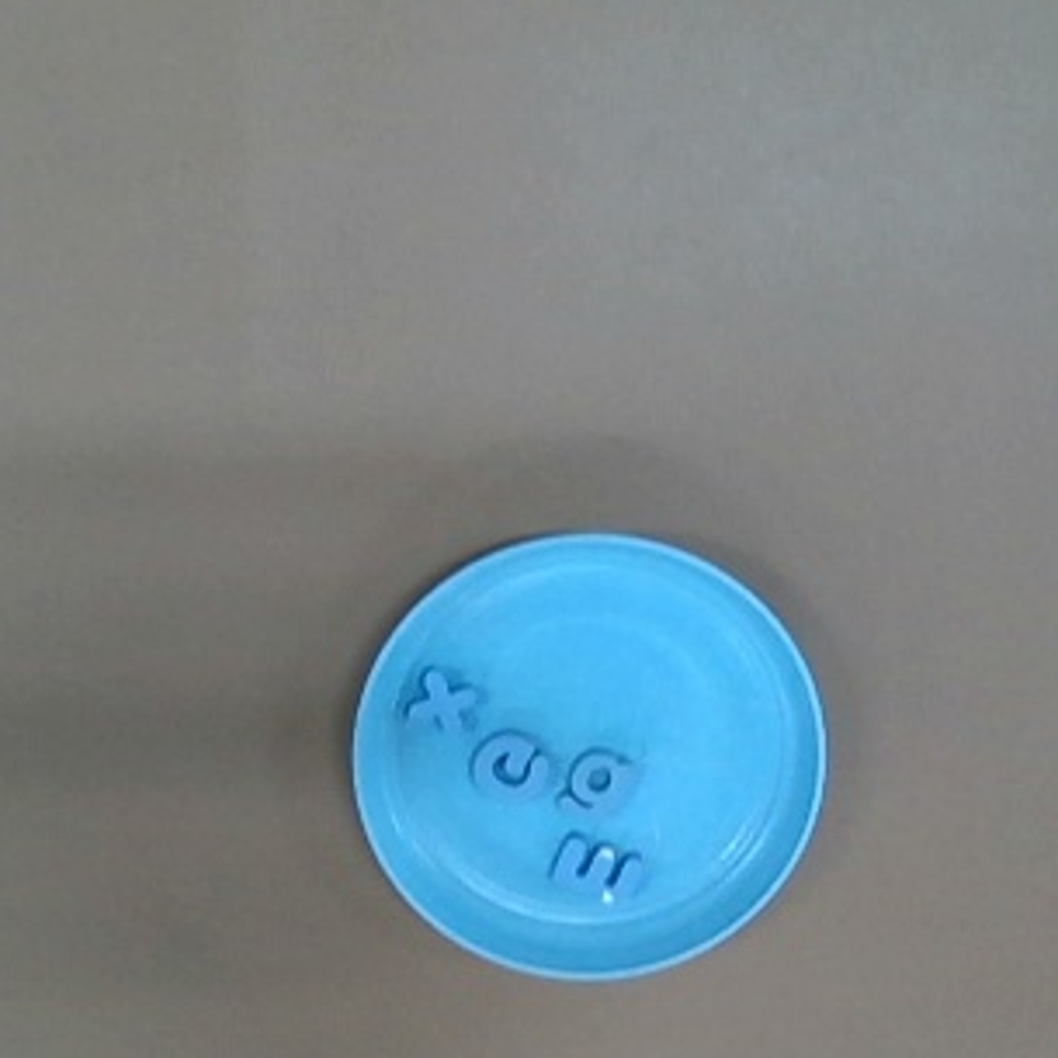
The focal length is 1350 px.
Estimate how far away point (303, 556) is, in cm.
55.9
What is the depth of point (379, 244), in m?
0.53
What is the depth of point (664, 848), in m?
0.59
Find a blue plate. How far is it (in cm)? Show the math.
Pixel: (587, 726)
Edges: (355, 756), (823, 756)
Size in the image = 823 − 355 = 468 px
Actual size ≈ 19.7 cm
Distance from the camera = focal length × actual size ÷ size in the image = 1350 × 19.7 ÷ 468 = 56.8 cm
